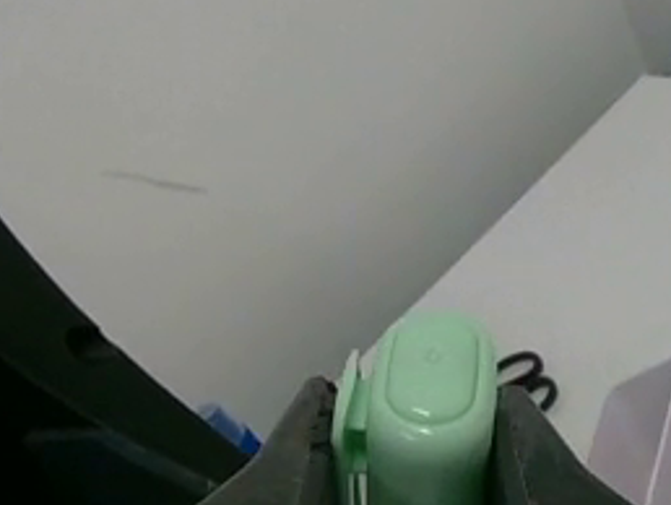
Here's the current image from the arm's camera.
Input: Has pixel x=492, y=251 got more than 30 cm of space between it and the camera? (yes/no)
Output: Yes.
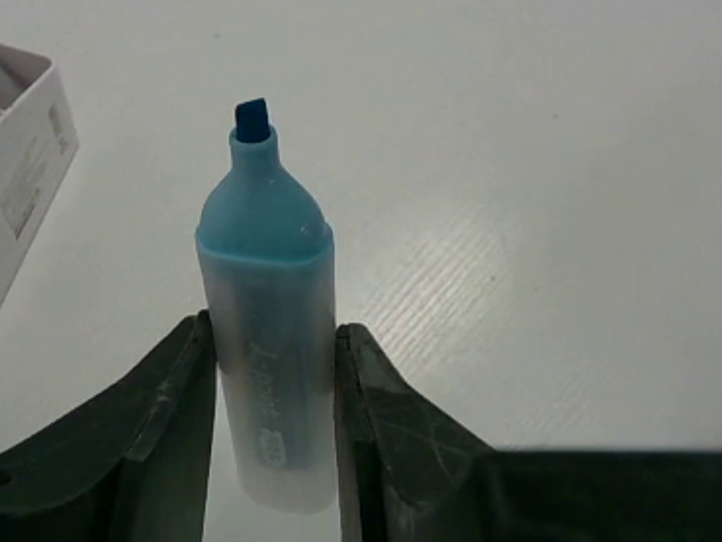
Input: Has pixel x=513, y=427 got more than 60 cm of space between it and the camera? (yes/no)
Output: No.
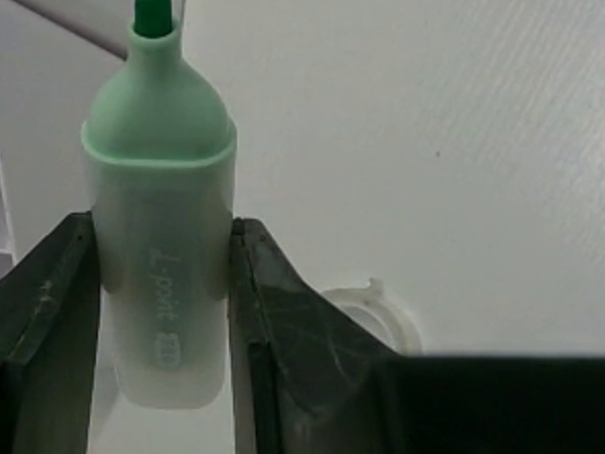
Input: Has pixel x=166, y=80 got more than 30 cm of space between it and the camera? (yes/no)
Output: No.
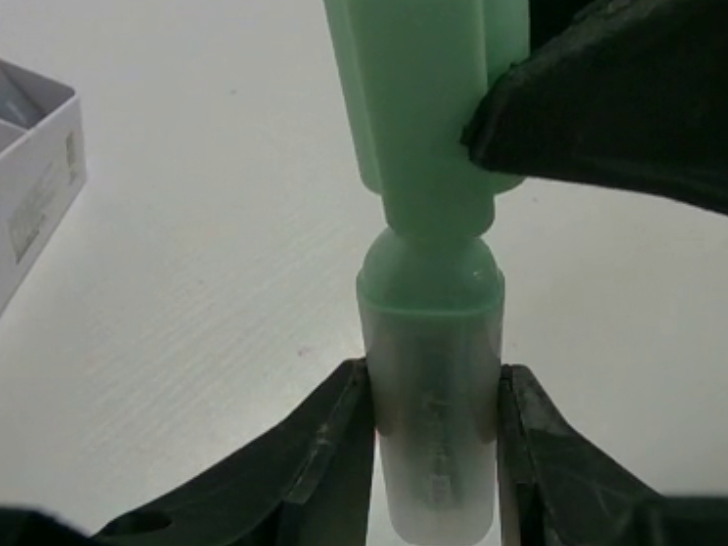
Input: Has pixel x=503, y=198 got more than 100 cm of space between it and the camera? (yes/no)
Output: No.
